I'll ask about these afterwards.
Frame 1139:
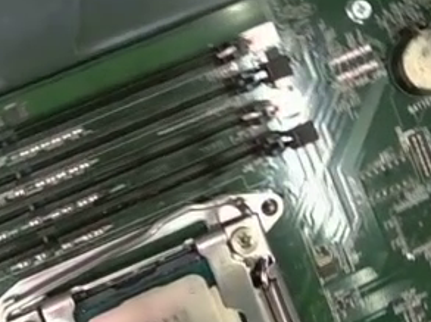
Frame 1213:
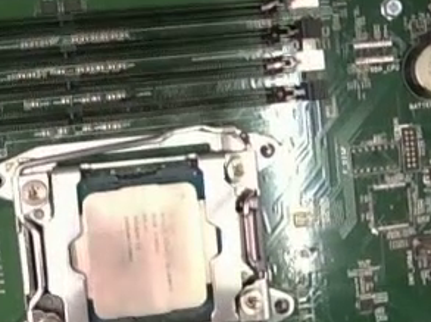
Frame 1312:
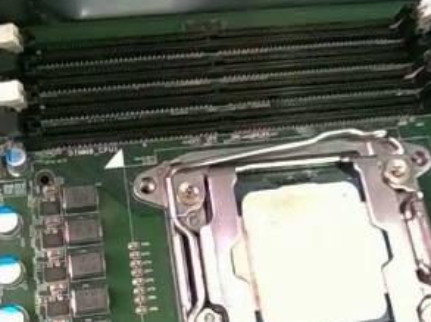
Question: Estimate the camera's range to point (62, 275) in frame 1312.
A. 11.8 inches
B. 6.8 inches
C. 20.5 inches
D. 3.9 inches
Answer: B

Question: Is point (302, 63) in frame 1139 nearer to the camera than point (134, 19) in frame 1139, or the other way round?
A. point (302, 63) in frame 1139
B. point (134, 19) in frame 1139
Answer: B

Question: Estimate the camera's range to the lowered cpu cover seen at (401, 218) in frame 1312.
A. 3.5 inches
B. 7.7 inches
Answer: B

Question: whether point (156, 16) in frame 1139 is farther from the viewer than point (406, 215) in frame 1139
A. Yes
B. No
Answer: B

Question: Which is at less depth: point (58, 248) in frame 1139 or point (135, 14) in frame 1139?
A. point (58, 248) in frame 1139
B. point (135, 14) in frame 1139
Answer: B

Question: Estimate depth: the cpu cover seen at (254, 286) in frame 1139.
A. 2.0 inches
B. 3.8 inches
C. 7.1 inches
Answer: C

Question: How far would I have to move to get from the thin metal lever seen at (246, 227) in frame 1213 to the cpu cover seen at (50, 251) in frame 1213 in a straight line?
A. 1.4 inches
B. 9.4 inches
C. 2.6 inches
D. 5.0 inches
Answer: C

